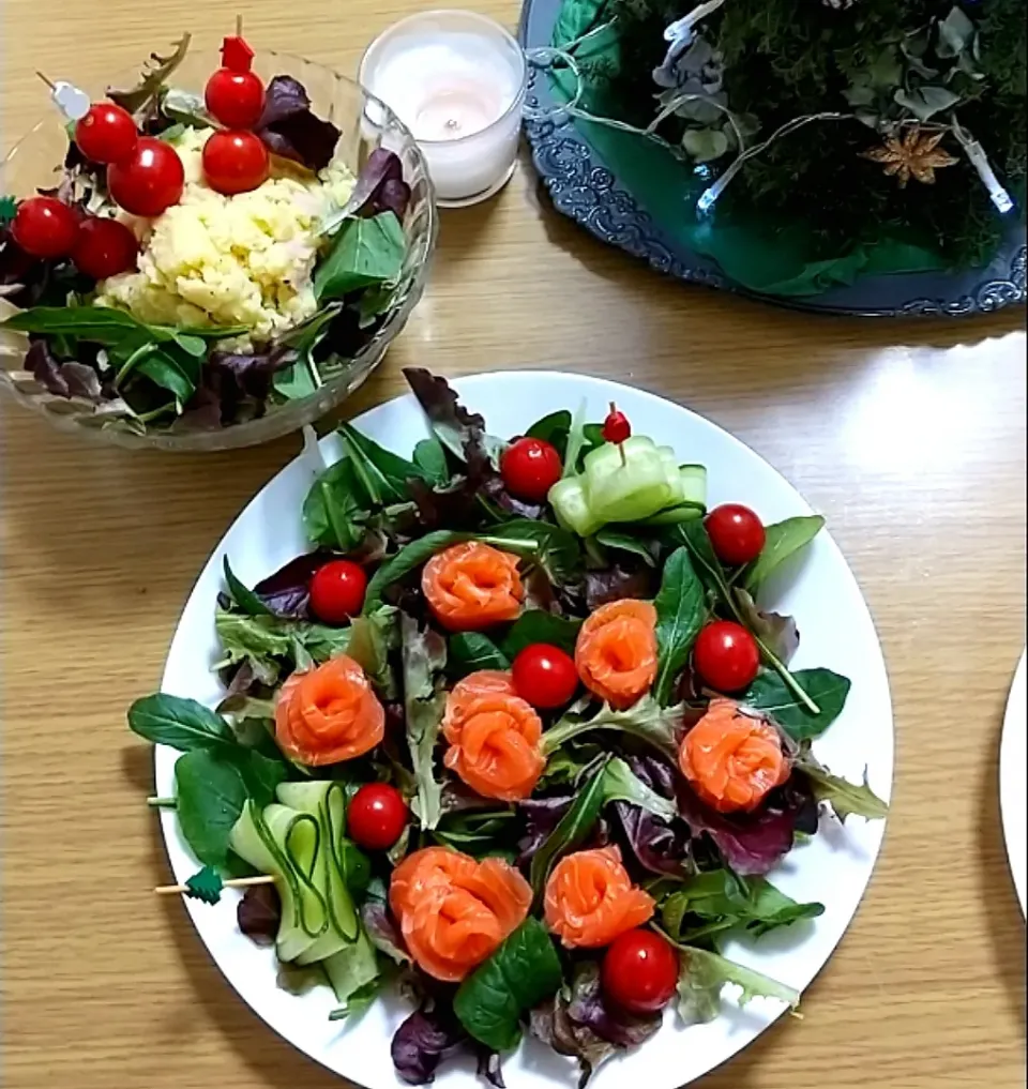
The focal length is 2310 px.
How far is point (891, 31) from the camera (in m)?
0.81
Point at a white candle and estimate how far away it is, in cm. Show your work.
Location: (454, 96)
Endpoints: (420, 15), (494, 192)
Size in pixels = sqrt((494 - 420)^2 + (192 - 15)^2) = 192 px
Physical size ≈ 7.9 cm
Depth = focal length * physical size / size in pixels = 2310 * 7.9 / 192 = 95.0 cm
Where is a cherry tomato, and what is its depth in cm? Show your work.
Location: (639, 971)
Endpoints: (637, 1013), (643, 931)
Size in pixels = sqrt((643 - 637)^2 + (1013 - 931)^2) = 82 px
Physical size ≈ 2.9 cm
Depth = focal length * physical size / size in pixels = 2310 * 2.9 / 82 = 81.7 cm
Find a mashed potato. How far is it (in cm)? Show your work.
Location: (230, 251)
Endpoints: (102, 305), (351, 187)
Size in pixels = sqrt((351 - 102)^2 + (305 - 187)^2) = 276 px
Physical size ≈ 10.3 cm
Depth = focal length * physical size / size in pixels = 2310 * 10.3 / 276 = 86.2 cm
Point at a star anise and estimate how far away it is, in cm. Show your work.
Location: (911, 155)
Endpoints: (860, 155), (958, 159)
Size in pixels = sqrt((958 - 860)^2 + (159 - 155)^2) = 98 px
Physical size ≈ 3.7 cm
Depth = focal length * physical size / size in pixels = 2310 * 3.7 / 98 = 87.2 cm
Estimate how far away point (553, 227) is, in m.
0.95
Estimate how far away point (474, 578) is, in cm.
84.0
